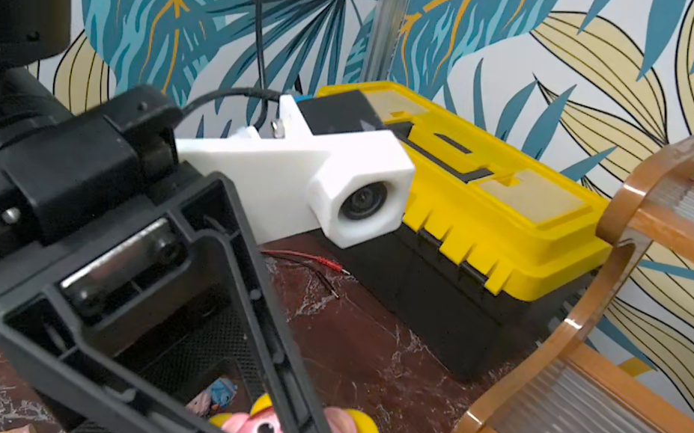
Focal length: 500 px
Q: Checking: how far is the spot at [379, 102] from the spot at [672, 132] in mm?
A: around 305mm
Q: Checking: how far is the spot at [577, 168] from my camera right now in mm?
A: around 646mm
Q: depth from camera for the spot at [48, 258]
Give it in mm.
A: around 115mm
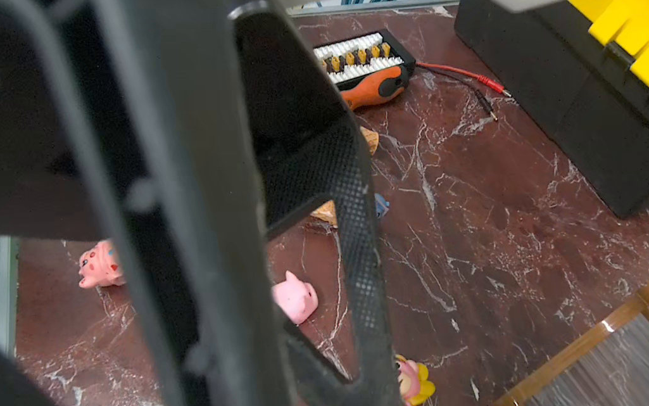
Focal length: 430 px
Q: Checking: how far is the spot at [543, 401] from the spot at [342, 194] in mm?
A: around 278mm
Q: Checking: how far is the spot at [543, 401] from my camera right now in mm?
A: around 293mm
Q: depth from camera for the spot at [433, 61]
Give it in mm.
A: around 541mm
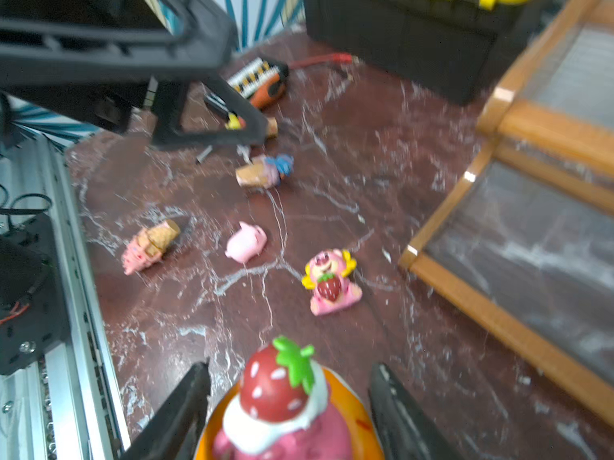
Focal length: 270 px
Q: Checking: how far is the spot at [458, 40] from the spot at [19, 272] in mm?
A: around 571mm
Q: Checking: how far is the spot at [549, 239] from my camera right now in mm?
A: around 294mm
Q: depth from camera for the spot at [24, 385]
Give it in mm.
A: around 265mm
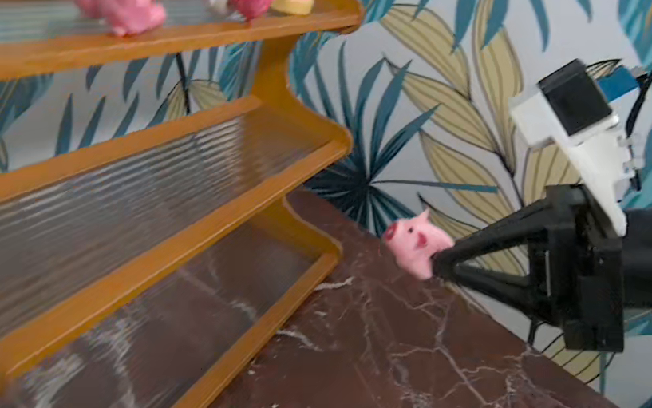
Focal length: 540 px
Q: Checking: how far is the spot at [323, 333] from the spot at [167, 382] in mm?
A: around 198mm
Q: Checking: how far is the spot at [136, 164] from my camera right now in mm?
A: around 462mm
Q: depth from camera for the spot at [132, 152]
Give it in mm.
A: around 470mm
